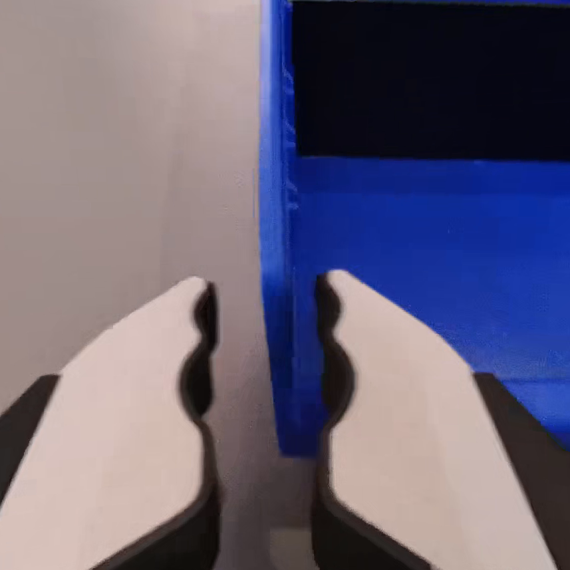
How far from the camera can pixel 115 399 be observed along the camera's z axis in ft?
0.281

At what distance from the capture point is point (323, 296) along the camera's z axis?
12.2 cm

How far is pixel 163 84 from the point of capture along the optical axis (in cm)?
29.2

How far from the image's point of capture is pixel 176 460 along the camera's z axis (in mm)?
75

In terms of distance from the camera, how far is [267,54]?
14.6 centimetres

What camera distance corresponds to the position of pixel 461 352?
208mm

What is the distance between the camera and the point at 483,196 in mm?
253

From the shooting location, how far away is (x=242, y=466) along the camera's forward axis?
18.2 cm
